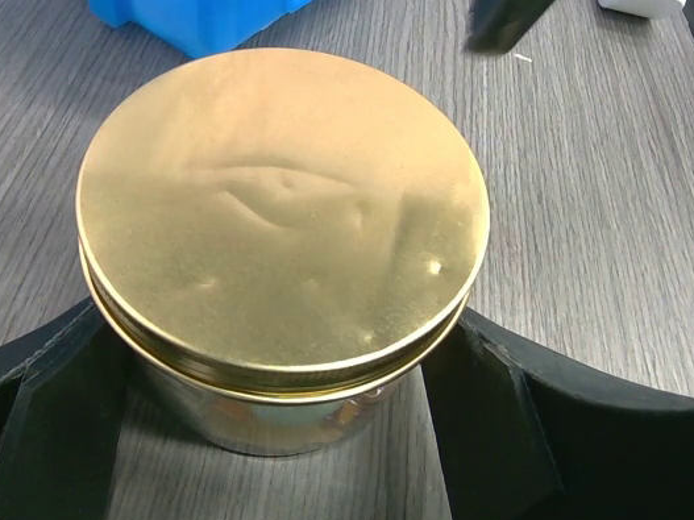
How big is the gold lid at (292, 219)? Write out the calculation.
Real size ~ 7.8 cm
Endpoints: (78, 225), (488, 215)
Apparent size = sqrt((488 - 78)**2 + (225 - 215)**2) = 410 px
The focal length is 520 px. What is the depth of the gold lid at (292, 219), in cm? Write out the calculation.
Depth = focal length * real size / apparent size = 520 * 7.8 / 410 = 9.9 cm
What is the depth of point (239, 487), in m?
0.131
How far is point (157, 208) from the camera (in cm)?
9.6
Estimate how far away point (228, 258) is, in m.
0.091
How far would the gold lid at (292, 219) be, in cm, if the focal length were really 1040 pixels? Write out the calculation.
Depth = focal length * real size / apparent size = 1040 * 7.8 / 410 = 19.8 cm
